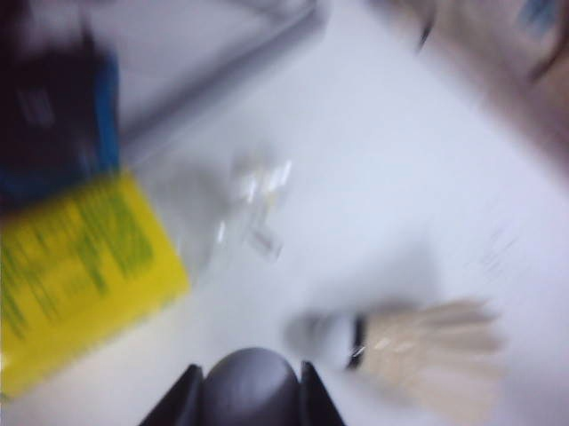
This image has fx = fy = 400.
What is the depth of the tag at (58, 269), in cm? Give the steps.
Actual size ≈ 5.7 cm
Edge pixels: (24, 212), (100, 341)
Size in the image = √((100 - 24)² + (341 - 212)²) = 150 px
Distance from the camera = focal length · actual size / size in the image = 400 · 5.7 / 150 = 15.2 cm
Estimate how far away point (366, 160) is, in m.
0.266
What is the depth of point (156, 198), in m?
0.219
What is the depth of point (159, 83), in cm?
23.7
